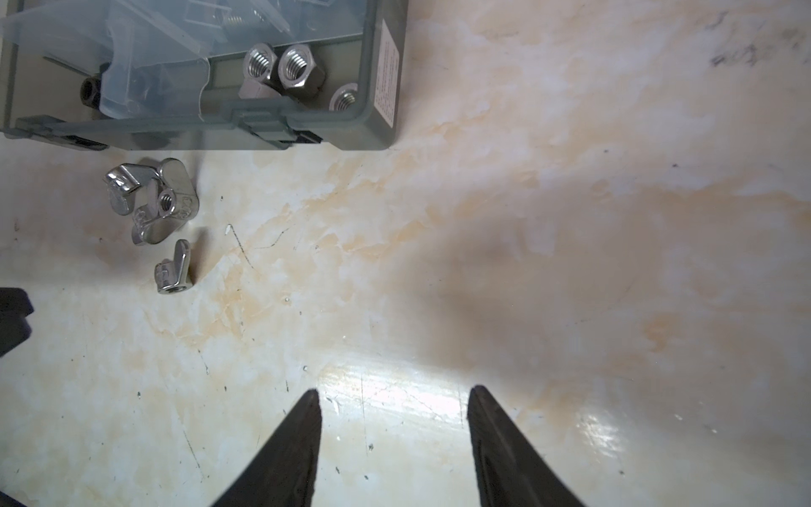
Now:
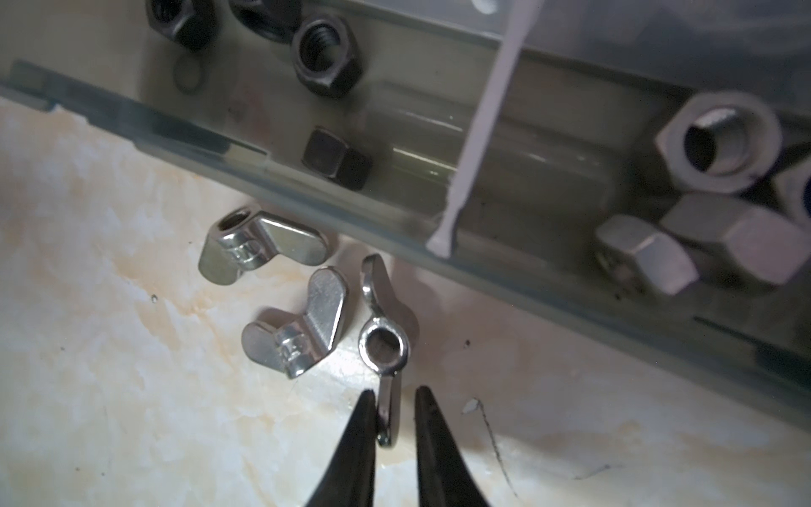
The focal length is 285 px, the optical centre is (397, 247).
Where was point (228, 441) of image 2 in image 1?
[135, 303]
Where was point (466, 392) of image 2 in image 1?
[225, 223]
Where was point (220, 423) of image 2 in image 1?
[131, 294]
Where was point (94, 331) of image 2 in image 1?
[75, 270]
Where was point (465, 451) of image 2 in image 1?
[229, 254]
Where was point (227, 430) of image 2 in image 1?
[134, 297]
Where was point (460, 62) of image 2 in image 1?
[199, 73]
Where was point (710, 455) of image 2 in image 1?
[316, 206]
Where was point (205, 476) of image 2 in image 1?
[127, 330]
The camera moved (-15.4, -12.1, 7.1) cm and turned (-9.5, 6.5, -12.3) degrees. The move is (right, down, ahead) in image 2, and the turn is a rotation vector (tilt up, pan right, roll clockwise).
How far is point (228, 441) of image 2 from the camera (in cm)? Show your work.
In image 1: (135, 303)
Lens distortion: small, but non-square pixels can throw off triangulation
Depth ≈ 12.6 cm
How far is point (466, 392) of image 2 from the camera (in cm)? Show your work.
In image 1: (225, 223)
Lens distortion: small, but non-square pixels can throw off triangulation
Depth ≈ 10.2 cm
